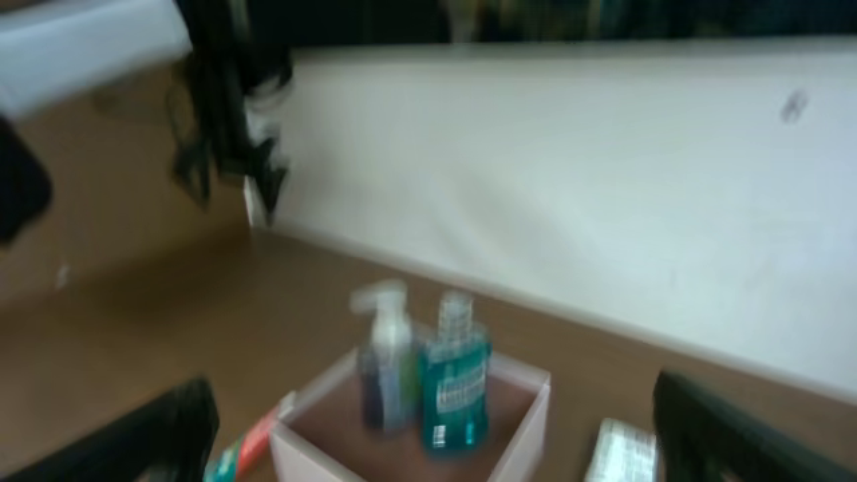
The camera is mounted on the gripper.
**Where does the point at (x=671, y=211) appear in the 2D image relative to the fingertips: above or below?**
Above

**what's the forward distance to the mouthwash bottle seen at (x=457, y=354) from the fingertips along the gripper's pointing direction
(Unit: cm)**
25.0 centimetres

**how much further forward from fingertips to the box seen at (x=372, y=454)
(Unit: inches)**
9.7 inches

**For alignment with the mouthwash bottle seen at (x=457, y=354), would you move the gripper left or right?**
Right

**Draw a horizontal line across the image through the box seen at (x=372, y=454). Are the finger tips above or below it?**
Above

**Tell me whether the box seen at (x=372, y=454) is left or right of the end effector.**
Left

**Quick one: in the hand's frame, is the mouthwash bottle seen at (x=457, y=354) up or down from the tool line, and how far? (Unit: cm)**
Down by 19.2 centimetres

